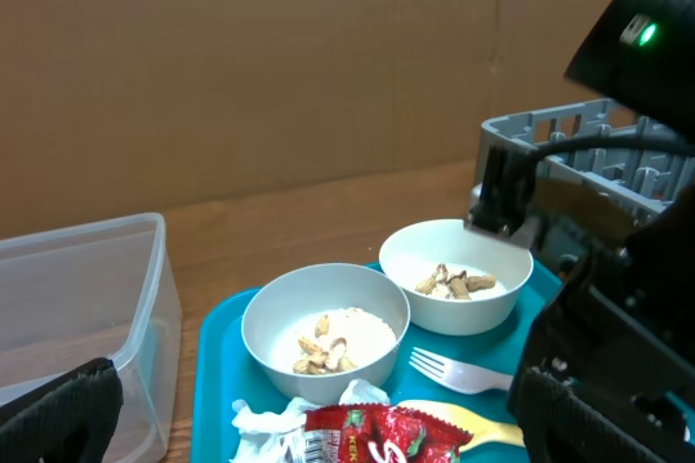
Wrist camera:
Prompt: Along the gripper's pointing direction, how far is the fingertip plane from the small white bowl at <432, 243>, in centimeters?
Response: 27.7

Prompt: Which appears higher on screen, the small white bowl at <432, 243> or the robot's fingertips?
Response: the small white bowl at <432, 243>

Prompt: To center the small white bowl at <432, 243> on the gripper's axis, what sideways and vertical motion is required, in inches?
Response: 4.1 to the right, 4.2 down

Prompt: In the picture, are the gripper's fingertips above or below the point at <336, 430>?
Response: above

